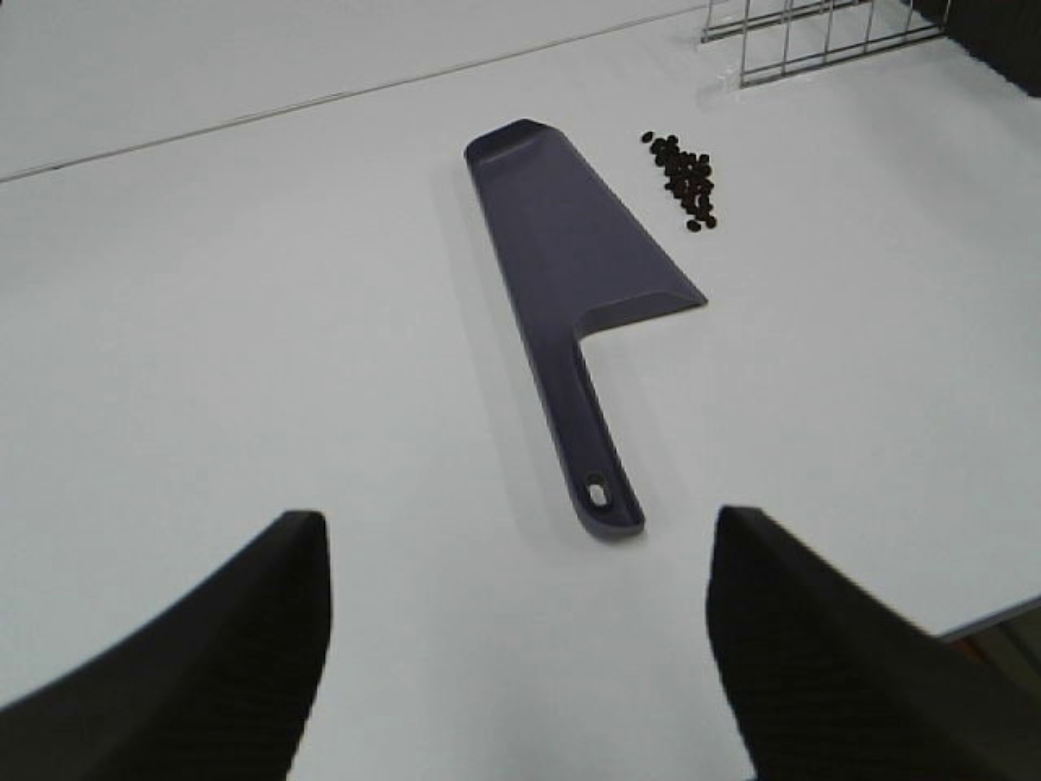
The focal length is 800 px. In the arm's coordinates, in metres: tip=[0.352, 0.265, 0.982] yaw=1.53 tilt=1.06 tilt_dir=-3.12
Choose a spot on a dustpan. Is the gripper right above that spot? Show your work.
Dustpan: pixel (573, 277)
Where the gripper would land: below the image
Offset right in the image ~ 0.016 m
Offset up in the image ~ 0.318 m
Image right, in the arm's axes = (cos(yaw), sin(yaw)) = (cos(1.53), sin(1.53)) = (0.041, 0.999)
Image up, in the arm's axes = (-sin(yaw), cos(yaw)) = (-0.999, 0.041)
Move = offset right * image right + offset up * image up = 0.016 * (0.041, 0.999) + 0.318 * (-0.999, 0.041) = (-0.317, 0.029) m
New position = tip + move = (0.352, 0.265) + (-0.317, 0.029) = (0.035, 0.294) m
Length of the move = sqrt((-0.317)**2 + 0.029**2) = 0.318 m
Lined up (within 0.02 m)? 0.318 >= 0.02, so no
